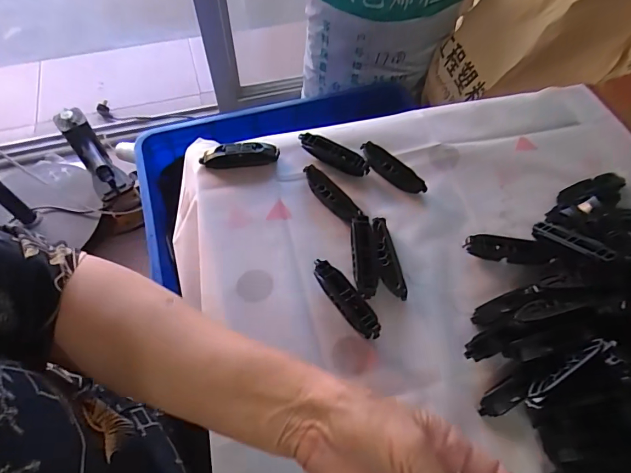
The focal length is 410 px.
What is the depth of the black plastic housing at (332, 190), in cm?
41.0
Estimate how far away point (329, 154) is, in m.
0.425
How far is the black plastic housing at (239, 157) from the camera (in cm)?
43.6
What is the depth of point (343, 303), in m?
0.348
